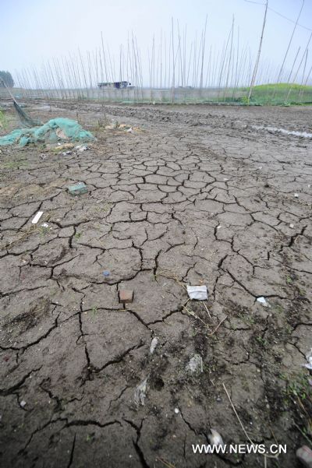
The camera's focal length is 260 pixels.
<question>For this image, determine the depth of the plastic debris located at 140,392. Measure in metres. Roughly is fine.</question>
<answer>approx. 1.4 meters</answer>
